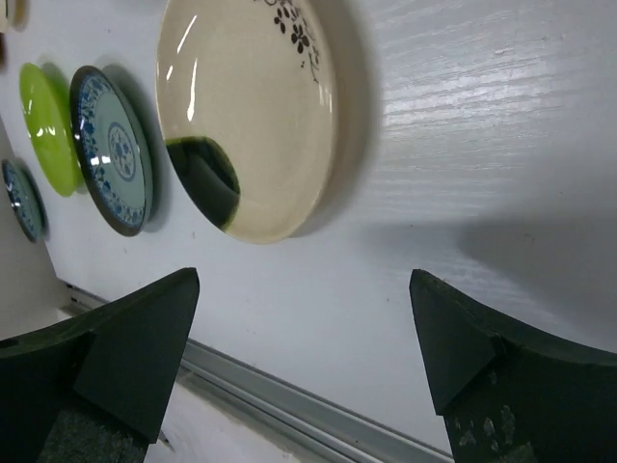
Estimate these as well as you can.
Is the blue patterned round plate near column 110, row 142 further left than the gripper is?
Answer:
yes
